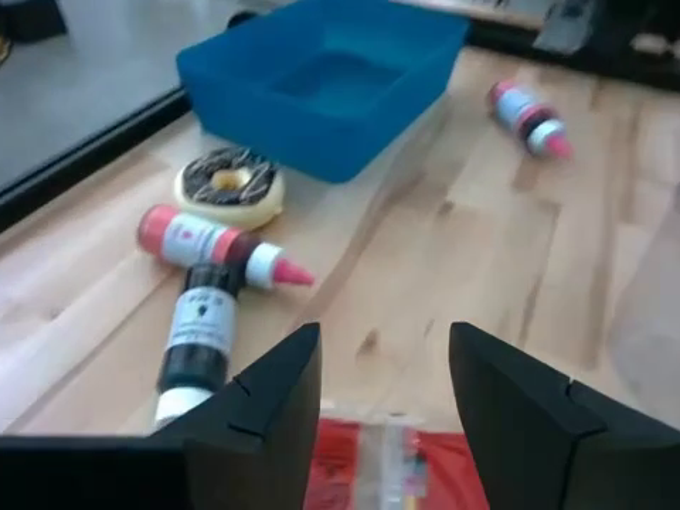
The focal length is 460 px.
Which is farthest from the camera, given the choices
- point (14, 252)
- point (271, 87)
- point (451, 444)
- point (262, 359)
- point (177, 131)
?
point (271, 87)

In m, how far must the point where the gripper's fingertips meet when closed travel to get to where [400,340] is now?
0.17

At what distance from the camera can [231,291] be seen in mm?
269

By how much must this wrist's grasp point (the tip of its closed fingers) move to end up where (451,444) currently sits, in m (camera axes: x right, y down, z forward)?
(0.043, 0.073, 0.114)

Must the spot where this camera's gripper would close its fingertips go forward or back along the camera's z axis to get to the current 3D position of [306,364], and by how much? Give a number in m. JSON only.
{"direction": "back", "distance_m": 0.027}

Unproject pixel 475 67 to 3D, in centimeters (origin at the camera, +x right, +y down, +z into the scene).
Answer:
(16.6, -23.0, 55.9)

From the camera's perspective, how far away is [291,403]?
0.231 feet

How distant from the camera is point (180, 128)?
44.1cm

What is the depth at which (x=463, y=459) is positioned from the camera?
0.22 m

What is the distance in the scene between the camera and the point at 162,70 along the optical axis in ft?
8.09

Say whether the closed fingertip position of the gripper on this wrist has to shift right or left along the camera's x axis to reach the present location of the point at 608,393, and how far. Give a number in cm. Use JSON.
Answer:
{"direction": "right", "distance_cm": 14.2}

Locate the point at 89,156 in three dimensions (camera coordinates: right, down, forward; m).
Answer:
(-0.208, -0.082, 0.384)

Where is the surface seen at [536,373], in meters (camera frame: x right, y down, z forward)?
(0.033, 0.020, 0.077)

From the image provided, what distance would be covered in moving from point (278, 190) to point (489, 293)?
0.548 ft

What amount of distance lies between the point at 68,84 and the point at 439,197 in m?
2.57

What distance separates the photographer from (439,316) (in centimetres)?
29.4

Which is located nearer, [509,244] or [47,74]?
[509,244]

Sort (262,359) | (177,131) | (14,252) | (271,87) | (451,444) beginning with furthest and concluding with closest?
1. (271,87)
2. (177,131)
3. (14,252)
4. (451,444)
5. (262,359)

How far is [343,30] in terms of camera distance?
0.56 metres

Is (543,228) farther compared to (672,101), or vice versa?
(672,101)

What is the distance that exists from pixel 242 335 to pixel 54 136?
2165 millimetres

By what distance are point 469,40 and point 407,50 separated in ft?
0.43

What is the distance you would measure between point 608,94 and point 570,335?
36.9 cm

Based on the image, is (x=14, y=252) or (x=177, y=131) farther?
(x=177, y=131)

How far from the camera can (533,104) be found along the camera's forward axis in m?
0.43

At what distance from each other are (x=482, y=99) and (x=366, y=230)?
0.835 ft

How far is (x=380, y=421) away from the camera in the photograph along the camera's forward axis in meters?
0.23
